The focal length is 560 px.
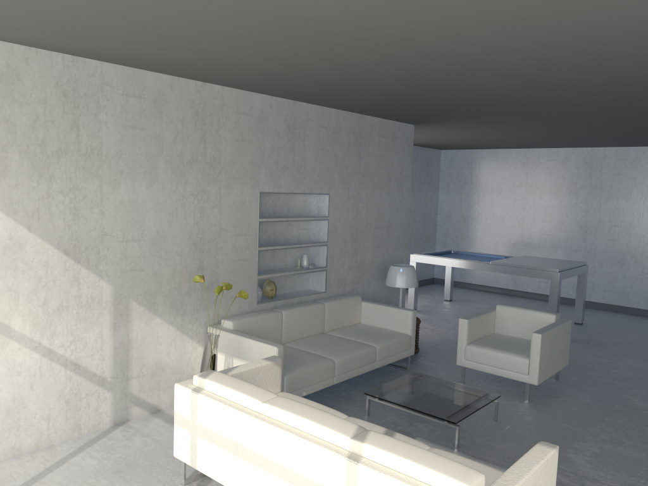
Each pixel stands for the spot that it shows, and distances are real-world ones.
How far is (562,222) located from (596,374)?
4002 mm

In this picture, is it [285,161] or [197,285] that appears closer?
[197,285]

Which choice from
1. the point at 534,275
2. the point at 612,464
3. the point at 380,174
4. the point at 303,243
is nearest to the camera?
the point at 612,464

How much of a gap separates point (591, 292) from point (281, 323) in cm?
601

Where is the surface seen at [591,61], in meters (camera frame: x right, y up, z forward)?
(1.52, 1.03, 3.18)

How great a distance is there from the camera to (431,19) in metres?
2.52

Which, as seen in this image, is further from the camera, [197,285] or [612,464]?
[197,285]

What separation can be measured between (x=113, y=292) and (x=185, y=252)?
2.08ft

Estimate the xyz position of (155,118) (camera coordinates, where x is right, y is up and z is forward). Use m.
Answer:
(-1.20, 0.89, 4.01)

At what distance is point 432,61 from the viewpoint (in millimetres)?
3311

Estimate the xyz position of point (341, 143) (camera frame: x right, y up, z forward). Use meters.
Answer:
(0.17, 0.99, 5.60)

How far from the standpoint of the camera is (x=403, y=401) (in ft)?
13.5

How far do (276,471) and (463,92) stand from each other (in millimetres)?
3075

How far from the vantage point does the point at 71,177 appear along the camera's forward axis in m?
3.59

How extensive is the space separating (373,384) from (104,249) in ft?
8.48

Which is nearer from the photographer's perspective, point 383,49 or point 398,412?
point 383,49

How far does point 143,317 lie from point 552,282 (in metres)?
4.90

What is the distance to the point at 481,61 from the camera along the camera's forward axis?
3281mm

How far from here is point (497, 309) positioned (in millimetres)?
5484

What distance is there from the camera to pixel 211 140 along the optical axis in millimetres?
4396

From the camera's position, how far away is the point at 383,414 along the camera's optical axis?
171 inches

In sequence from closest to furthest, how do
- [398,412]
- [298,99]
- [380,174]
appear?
[398,412]
[298,99]
[380,174]

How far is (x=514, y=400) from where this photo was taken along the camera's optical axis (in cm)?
476
